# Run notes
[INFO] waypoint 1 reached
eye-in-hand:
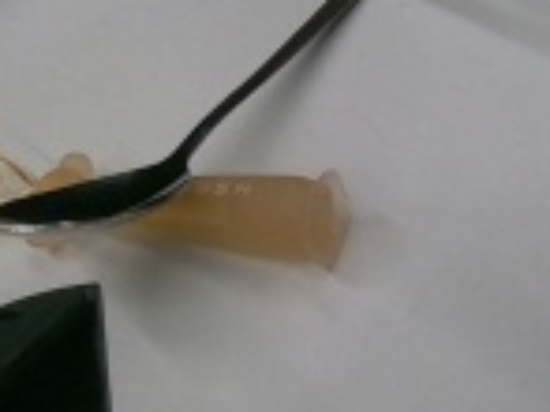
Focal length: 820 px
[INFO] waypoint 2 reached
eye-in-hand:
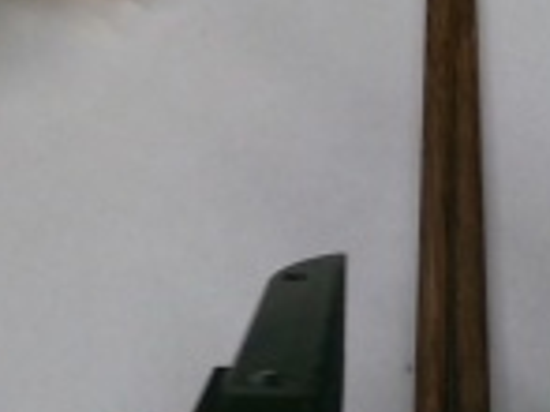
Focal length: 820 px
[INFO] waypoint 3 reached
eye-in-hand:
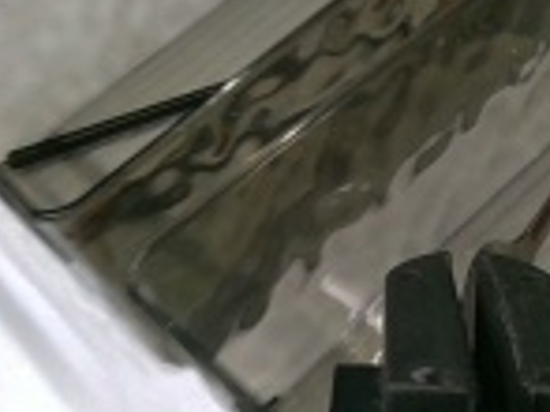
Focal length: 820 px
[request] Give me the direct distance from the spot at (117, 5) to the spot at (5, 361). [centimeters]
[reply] 15.8 centimeters
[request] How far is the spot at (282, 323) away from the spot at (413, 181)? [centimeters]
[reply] 5.6 centimeters
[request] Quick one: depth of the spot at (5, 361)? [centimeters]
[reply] 28.7 centimeters
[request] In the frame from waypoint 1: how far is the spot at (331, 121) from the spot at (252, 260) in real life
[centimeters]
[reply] 4.7 centimeters
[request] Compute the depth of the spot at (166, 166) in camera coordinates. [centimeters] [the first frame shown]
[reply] 18.4 centimeters
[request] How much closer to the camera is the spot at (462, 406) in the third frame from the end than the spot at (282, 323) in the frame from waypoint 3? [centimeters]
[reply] 7.9 centimeters
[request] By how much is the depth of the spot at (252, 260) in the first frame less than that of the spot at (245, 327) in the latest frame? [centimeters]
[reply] 2.9 centimeters
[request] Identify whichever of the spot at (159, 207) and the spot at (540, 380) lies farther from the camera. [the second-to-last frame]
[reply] the spot at (159, 207)
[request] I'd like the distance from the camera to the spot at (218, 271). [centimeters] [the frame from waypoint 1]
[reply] 18.8 centimeters
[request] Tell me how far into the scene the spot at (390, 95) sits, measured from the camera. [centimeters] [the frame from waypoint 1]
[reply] 21.5 centimeters
